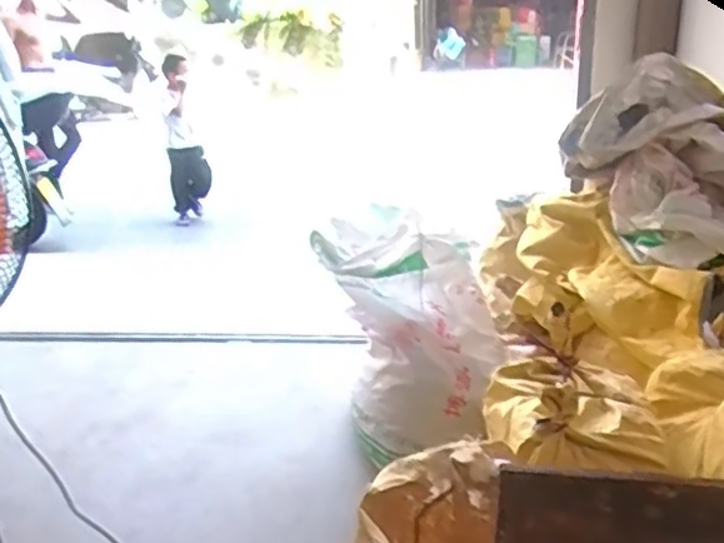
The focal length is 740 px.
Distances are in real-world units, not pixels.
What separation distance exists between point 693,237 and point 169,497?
139.0 centimetres

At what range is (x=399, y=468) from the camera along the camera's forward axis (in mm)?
808

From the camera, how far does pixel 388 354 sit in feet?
6.347

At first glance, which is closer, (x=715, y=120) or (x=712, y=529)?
(x=712, y=529)

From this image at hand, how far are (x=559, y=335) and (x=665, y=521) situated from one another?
0.849 m

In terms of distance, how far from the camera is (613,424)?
1054 mm

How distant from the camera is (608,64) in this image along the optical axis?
2348 millimetres

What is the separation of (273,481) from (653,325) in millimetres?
1060

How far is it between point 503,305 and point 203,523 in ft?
3.307

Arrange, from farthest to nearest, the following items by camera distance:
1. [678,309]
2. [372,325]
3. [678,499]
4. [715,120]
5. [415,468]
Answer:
[372,325] > [715,120] > [678,309] > [415,468] > [678,499]

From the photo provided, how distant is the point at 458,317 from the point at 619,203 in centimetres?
43.4

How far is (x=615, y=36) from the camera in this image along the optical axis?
233.4 cm

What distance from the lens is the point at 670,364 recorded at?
1218 mm

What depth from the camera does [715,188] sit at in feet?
5.223

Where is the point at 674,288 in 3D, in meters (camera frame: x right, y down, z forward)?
(0.571, 0.031, 1.360)

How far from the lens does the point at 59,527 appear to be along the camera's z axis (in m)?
1.665

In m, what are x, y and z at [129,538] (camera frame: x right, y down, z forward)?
(-0.548, 0.630, 1.749)

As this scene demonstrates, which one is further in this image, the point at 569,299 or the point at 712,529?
the point at 569,299

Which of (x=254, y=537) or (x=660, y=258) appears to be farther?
(x=254, y=537)

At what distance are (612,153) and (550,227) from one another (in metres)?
0.287

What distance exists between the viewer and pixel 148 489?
1961mm

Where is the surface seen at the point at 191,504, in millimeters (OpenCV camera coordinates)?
(-433, 594, 1890)

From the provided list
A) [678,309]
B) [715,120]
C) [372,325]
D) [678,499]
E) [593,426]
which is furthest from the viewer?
[372,325]
